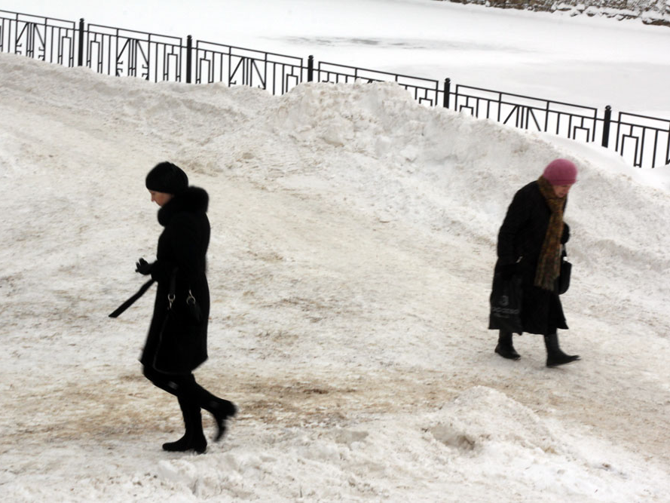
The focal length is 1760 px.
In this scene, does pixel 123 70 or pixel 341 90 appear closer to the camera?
pixel 341 90

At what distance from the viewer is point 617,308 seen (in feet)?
49.3

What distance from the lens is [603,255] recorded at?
17.0 m

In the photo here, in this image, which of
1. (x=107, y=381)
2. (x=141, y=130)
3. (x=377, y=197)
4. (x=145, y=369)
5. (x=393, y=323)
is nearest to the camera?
(x=145, y=369)

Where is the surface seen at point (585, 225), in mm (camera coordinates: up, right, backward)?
(258, 2531, -17770)

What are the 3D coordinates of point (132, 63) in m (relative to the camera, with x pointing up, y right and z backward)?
(3.34, -3.61, -31.44)

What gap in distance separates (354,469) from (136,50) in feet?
75.5

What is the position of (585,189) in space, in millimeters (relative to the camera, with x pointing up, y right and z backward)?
(653, 2643, -18613)

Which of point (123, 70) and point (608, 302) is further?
point (123, 70)

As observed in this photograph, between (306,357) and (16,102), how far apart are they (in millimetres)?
16491

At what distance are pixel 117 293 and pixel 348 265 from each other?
2299 mm

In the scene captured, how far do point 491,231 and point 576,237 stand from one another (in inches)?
42.9

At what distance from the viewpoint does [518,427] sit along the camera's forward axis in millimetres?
9207

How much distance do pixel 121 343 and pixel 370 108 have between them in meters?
10.0

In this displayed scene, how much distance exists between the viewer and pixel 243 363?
1225cm

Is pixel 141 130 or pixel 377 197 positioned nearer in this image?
pixel 377 197

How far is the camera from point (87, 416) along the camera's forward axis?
1004 centimetres

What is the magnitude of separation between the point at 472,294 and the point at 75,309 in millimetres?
3398

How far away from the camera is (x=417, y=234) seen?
1825cm

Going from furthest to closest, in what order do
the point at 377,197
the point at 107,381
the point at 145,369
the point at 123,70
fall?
the point at 123,70
the point at 377,197
the point at 107,381
the point at 145,369

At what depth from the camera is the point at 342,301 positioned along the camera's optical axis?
14539mm

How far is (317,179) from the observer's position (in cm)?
2081

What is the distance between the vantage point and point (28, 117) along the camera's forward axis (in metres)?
26.0
